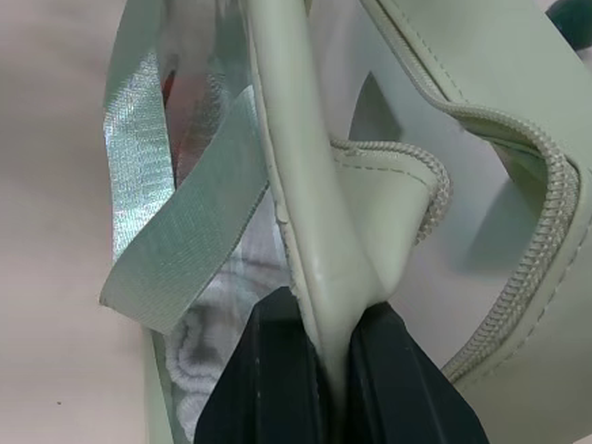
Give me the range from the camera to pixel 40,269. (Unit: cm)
Estimated at 20.7 centimeters.
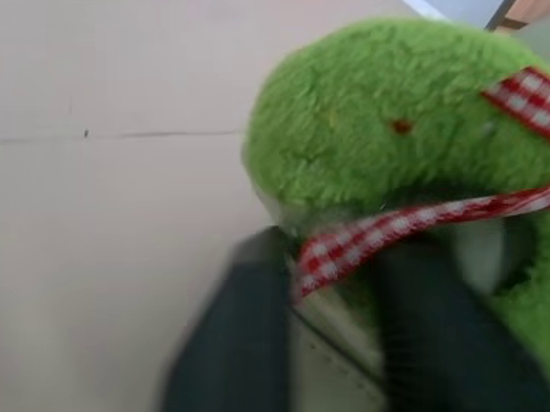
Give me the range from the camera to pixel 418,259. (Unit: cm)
Estimated at 7.9 centimeters.
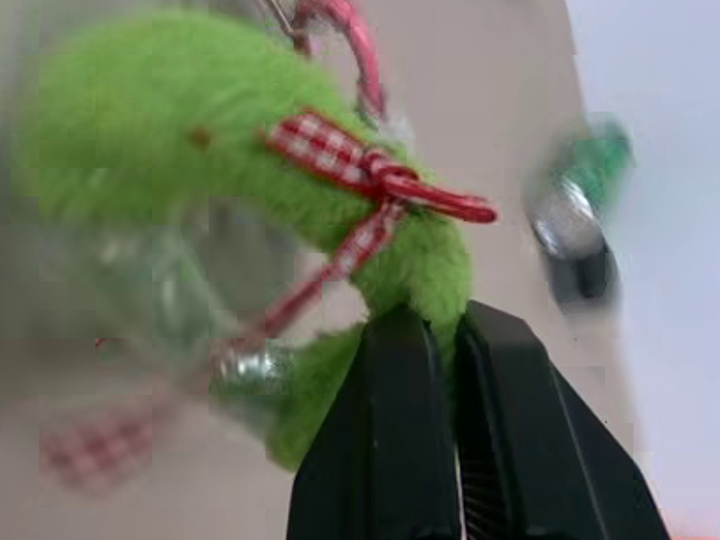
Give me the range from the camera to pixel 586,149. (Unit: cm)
Estimated at 57.0 centimeters.
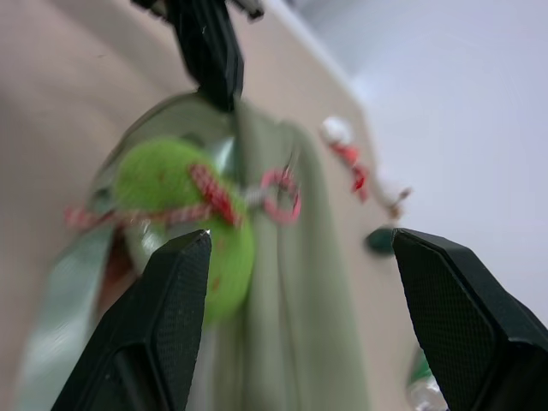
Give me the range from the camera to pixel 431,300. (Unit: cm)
Estimated at 7.9 centimeters.
